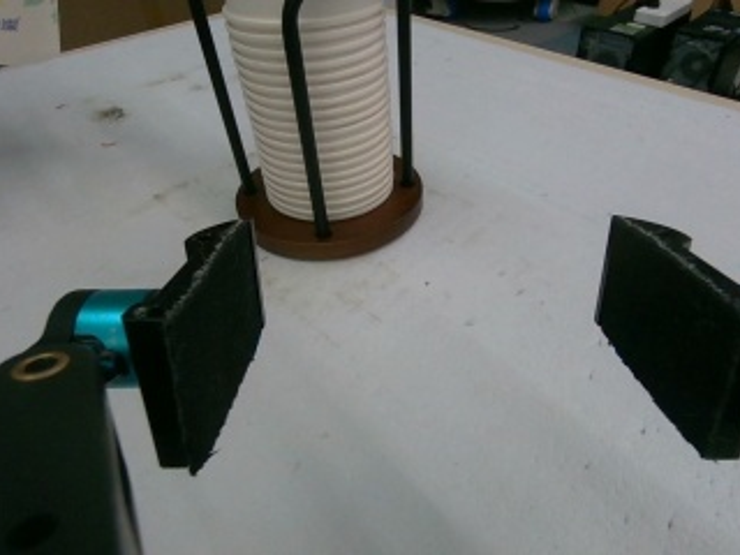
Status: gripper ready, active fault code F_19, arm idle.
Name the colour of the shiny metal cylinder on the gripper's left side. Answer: Teal blue
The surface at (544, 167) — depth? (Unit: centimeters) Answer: 32 cm
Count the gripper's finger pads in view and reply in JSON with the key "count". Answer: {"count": 2}
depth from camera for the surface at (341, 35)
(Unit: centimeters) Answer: 21 cm
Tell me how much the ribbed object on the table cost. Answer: Can't tell from the photo.
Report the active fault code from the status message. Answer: The active fault code is F_19.
